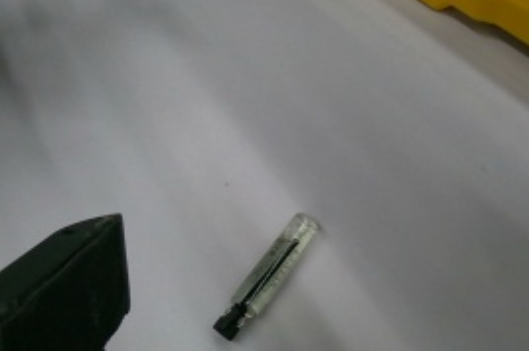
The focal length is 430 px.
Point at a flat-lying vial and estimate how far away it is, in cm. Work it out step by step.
Position in the image: (269, 275)
Opposite edges: (223, 336), (311, 219)
Apparent size = √((311 - 223)² + (336 - 219)²) = 146 px
Physical size ≈ 5.4 cm
Depth = focal length × physical size / apparent size = 430 × 5.4 / 146 = 15.9 cm
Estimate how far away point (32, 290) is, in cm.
6.1
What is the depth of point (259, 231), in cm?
17.3
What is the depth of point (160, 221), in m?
0.182
